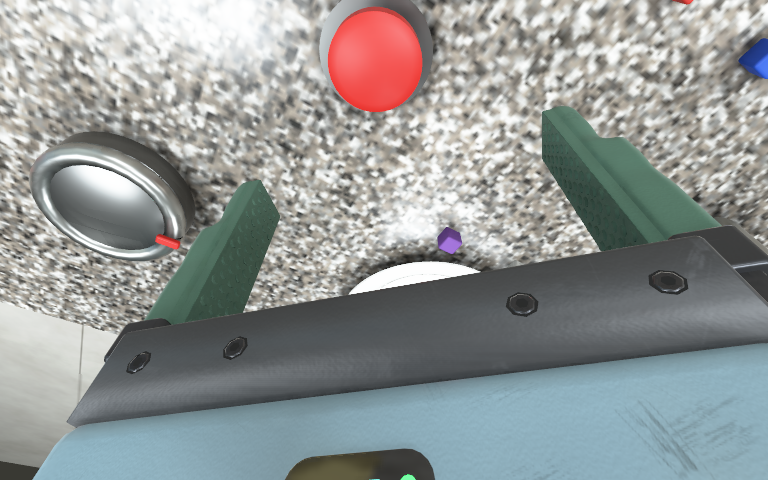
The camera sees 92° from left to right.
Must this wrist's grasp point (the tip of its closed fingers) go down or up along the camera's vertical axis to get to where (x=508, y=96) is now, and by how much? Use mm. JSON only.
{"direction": "up", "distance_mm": 70}

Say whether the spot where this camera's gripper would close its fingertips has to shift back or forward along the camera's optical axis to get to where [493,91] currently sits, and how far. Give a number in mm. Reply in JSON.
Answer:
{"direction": "forward", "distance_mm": 106}

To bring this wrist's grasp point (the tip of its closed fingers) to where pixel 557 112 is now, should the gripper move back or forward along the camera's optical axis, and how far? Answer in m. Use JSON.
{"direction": "back", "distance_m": 0.022}

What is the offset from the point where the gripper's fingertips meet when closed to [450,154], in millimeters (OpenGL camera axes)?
(46, 37, -137)

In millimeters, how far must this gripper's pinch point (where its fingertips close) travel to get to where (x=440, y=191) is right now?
165

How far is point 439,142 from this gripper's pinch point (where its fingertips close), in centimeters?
14.3

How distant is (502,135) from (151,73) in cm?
24.8

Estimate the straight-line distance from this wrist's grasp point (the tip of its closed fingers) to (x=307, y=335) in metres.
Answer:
0.098

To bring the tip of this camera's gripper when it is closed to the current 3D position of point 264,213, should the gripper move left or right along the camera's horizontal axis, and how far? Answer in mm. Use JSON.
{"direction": "left", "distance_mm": 54}

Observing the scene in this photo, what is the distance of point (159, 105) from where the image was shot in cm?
26.6

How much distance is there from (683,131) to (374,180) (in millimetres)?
230

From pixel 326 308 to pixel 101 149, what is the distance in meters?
0.281

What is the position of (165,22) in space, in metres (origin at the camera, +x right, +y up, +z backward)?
(-0.136, 0.135, -0.232)

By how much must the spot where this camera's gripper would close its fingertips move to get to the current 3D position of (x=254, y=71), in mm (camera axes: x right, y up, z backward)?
(-92, 84, -100)

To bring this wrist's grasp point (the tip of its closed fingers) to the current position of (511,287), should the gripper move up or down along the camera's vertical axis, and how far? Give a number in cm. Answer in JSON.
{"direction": "down", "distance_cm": 3.6}

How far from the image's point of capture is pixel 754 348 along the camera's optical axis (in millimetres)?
45

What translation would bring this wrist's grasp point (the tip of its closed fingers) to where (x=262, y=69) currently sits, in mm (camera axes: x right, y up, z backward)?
(-86, 85, -99)

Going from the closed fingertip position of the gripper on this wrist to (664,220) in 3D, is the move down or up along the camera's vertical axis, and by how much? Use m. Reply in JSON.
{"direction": "down", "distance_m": 0.024}

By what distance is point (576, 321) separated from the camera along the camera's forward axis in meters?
0.054

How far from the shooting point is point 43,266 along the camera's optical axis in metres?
0.375
